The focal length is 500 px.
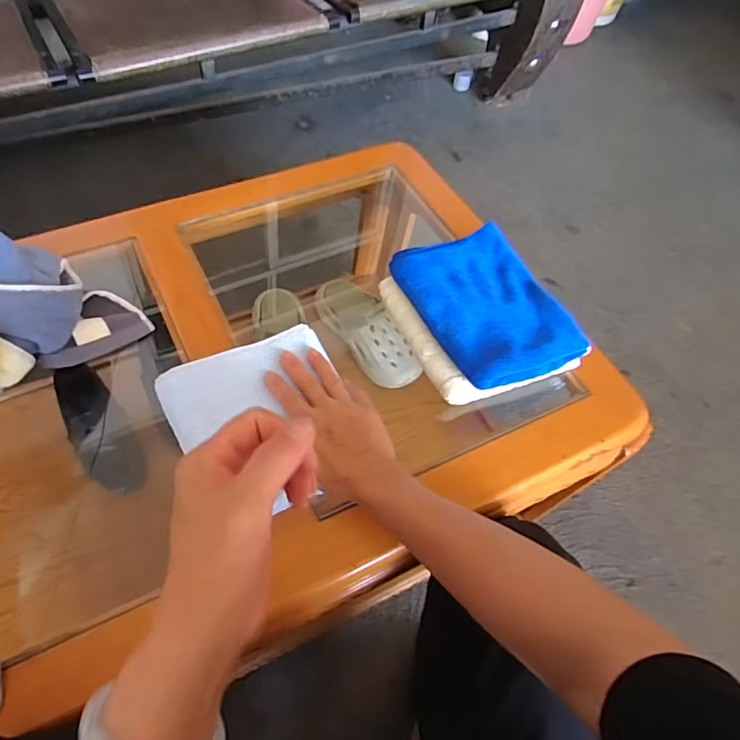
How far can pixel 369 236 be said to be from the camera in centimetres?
97.9

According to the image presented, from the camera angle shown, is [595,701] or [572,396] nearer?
[595,701]

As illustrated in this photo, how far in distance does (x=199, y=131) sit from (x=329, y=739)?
1.410 meters

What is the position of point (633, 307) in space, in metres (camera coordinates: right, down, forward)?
(0.554, -0.131, 1.175)

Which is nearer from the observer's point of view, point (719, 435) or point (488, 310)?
point (488, 310)

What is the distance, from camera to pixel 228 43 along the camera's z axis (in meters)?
1.027

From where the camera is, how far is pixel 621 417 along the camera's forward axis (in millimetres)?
596

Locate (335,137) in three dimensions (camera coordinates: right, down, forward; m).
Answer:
(-0.115, -0.679, 1.512)

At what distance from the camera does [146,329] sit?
56.7cm

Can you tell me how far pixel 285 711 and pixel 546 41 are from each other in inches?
65.84

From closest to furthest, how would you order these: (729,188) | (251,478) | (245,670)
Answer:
(251,478) → (245,670) → (729,188)

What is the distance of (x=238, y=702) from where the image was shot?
0.690 meters

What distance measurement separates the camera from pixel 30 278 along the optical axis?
450 millimetres

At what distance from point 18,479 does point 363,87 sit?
1.269m

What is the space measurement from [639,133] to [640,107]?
0.150m

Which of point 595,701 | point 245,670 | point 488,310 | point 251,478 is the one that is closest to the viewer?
point 251,478

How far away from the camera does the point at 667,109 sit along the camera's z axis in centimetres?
158.7

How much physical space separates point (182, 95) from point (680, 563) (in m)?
1.364

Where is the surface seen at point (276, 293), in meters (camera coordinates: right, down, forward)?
(-0.186, -0.144, 0.956)

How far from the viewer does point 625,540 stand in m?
0.928

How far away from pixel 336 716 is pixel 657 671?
23.11 inches

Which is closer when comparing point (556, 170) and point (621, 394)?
point (621, 394)

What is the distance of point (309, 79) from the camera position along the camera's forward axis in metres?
1.271
